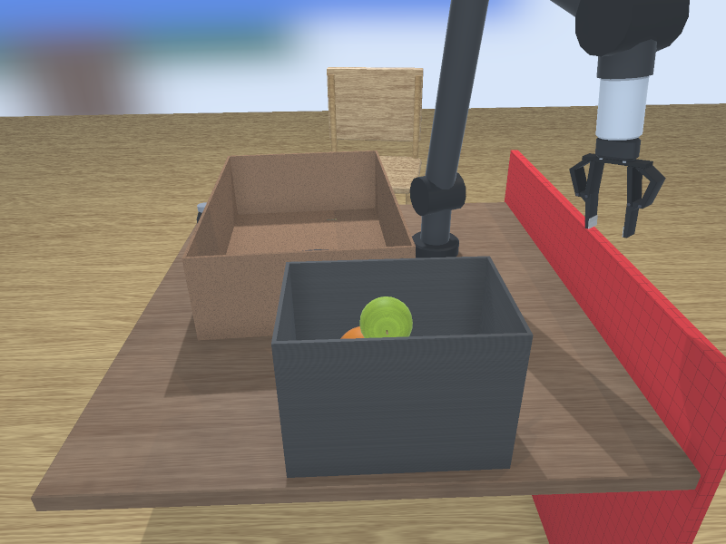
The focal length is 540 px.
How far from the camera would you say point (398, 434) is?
68.2cm

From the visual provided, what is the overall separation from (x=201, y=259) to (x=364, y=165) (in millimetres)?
681

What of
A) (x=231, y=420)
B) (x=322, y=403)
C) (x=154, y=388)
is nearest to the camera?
(x=322, y=403)

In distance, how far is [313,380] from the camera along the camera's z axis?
63.4 cm

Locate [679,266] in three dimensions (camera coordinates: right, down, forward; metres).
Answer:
(1.469, -0.027, 2.486)

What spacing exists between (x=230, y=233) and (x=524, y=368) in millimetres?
932

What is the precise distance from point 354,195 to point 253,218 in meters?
0.29

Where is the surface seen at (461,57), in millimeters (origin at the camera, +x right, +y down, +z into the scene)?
(184, -402, 1002)

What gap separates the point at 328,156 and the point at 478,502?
992 mm

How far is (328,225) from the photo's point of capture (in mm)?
1431

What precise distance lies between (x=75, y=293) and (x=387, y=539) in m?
1.76

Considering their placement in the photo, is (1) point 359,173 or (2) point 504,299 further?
(1) point 359,173

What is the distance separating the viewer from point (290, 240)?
1350 mm

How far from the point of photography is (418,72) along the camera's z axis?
2289 millimetres

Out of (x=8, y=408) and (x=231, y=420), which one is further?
(x=8, y=408)

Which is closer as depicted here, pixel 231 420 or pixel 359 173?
pixel 231 420

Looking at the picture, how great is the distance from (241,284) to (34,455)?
1.07 meters

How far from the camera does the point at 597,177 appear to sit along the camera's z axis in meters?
0.78

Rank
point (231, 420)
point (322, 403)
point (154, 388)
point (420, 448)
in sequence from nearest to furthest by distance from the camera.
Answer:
1. point (322, 403)
2. point (420, 448)
3. point (231, 420)
4. point (154, 388)

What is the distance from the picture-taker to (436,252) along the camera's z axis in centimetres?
122.6

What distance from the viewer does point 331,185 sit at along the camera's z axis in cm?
148.7

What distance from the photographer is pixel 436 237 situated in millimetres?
1234

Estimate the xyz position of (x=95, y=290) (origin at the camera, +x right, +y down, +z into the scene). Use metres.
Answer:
(-1.174, 0.082, 2.351)
